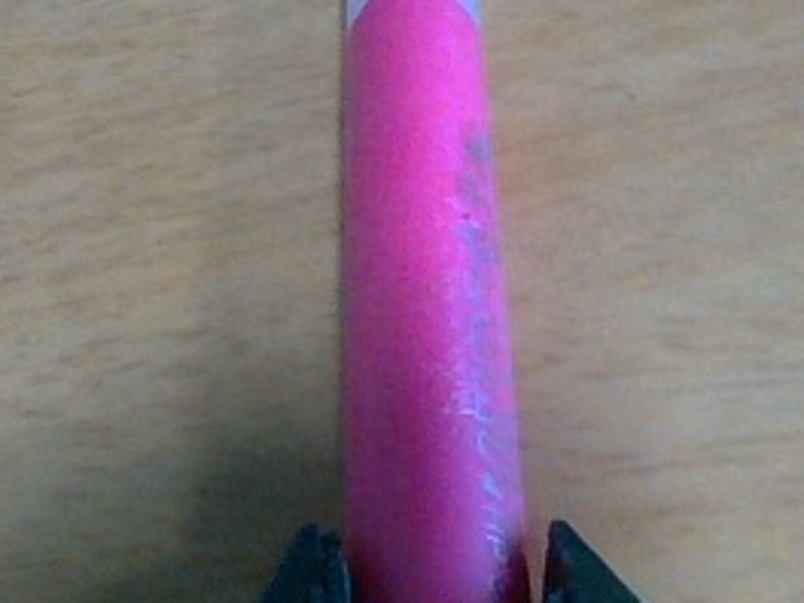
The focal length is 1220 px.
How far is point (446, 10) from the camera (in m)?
0.130
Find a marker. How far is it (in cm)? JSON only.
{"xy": [437, 525], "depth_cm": 9.6}
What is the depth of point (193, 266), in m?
0.136
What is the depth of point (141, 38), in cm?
15.7
